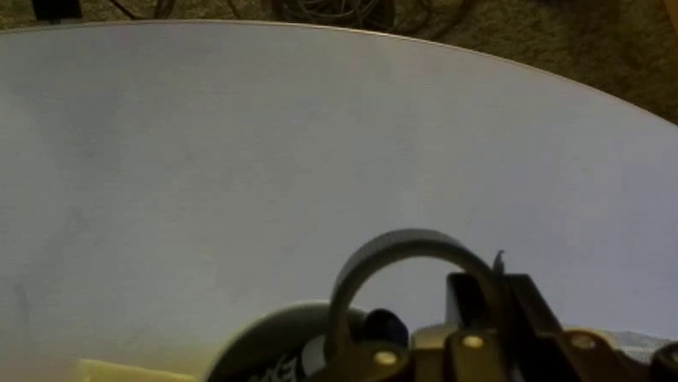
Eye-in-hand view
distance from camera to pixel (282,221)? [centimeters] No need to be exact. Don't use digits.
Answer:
Thirty-one centimetres.
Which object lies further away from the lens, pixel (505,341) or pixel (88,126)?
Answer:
Pixel (88,126).
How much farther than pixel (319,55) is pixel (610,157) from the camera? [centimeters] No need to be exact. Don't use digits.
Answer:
Five centimetres.
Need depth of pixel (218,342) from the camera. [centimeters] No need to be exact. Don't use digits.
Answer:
Twenty-eight centimetres.
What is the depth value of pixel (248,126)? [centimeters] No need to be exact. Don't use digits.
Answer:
Thirty-two centimetres.
